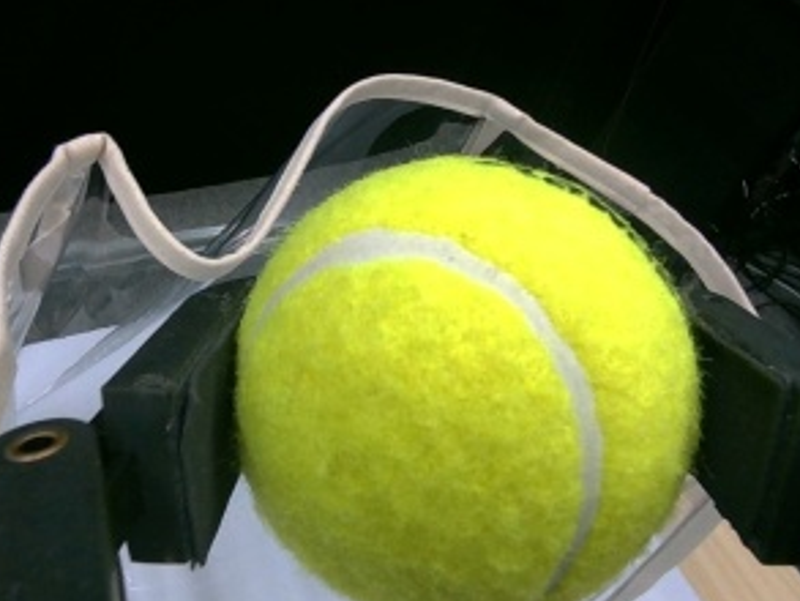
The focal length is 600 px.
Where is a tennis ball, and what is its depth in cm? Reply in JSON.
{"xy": [468, 378], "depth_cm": 6.3}
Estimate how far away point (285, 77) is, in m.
1.053
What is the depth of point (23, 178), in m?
0.993
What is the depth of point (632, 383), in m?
0.067
